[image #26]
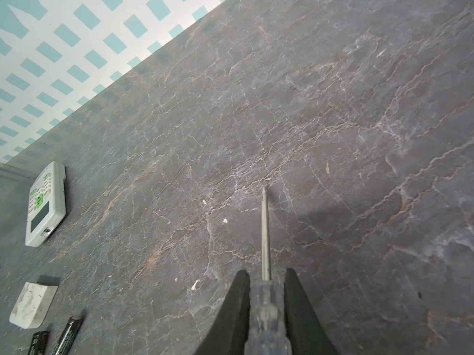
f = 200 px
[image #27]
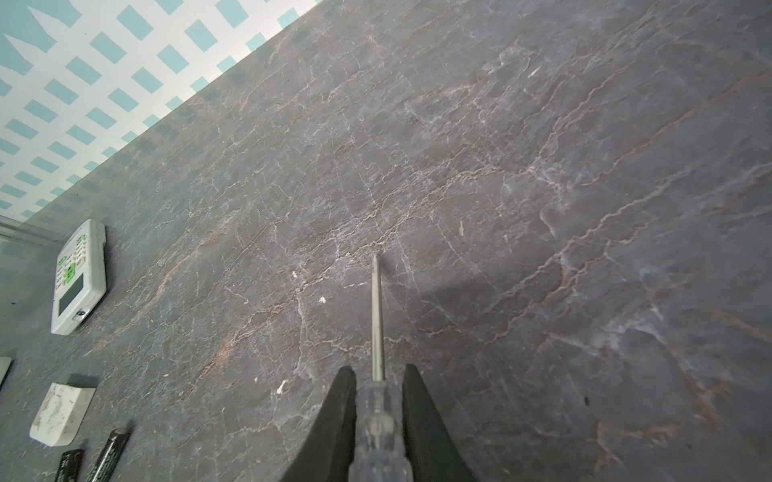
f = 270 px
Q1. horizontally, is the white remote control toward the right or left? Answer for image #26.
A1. Left.

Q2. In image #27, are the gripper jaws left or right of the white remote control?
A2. Right.

